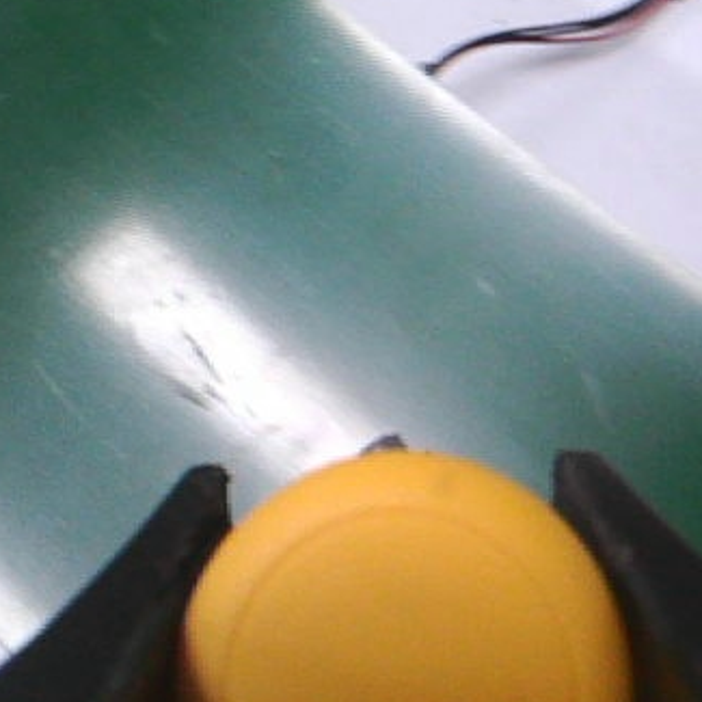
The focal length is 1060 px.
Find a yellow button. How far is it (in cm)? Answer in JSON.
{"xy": [402, 633], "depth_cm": 8.3}
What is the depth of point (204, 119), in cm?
24.4
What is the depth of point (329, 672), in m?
0.08
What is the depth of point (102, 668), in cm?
7.7
